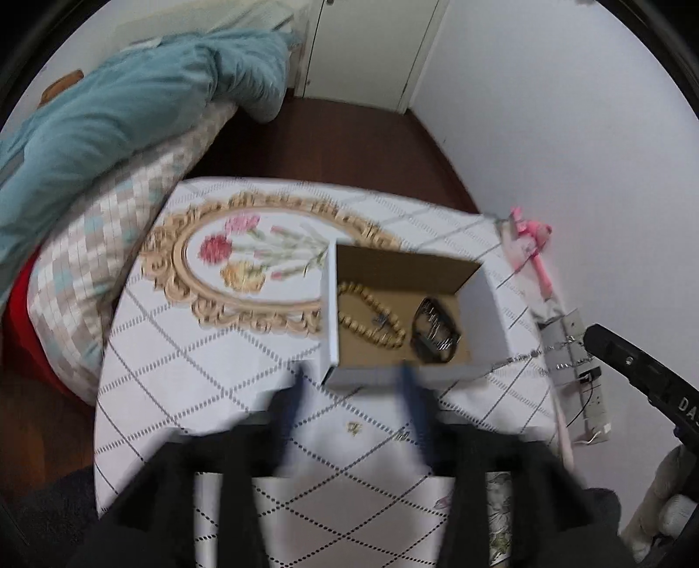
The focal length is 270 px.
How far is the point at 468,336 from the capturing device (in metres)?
0.29

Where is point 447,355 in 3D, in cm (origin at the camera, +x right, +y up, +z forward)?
(10.5, -6.5, 27.6)

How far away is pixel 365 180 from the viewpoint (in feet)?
3.80

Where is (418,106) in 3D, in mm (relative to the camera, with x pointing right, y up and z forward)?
(517, 1459, 1650)

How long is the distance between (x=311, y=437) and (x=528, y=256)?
85.3cm

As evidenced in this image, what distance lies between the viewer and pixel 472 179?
1.15 m

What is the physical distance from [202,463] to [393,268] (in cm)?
24.9

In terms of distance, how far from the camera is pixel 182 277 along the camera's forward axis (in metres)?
0.26

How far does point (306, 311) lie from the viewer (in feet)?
0.91

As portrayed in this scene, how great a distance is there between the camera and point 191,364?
0.715 ft

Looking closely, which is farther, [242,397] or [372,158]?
[372,158]

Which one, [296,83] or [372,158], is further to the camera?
[296,83]

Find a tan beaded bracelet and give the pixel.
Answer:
[371, 321]

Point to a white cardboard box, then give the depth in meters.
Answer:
(332, 315), 0.202 meters

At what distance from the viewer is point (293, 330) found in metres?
0.26

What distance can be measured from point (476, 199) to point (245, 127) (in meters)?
1.31

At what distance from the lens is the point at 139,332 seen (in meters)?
0.22

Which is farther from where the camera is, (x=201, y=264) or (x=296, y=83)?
(x=296, y=83)

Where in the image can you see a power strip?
[586,376]

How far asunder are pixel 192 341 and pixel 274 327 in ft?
0.28
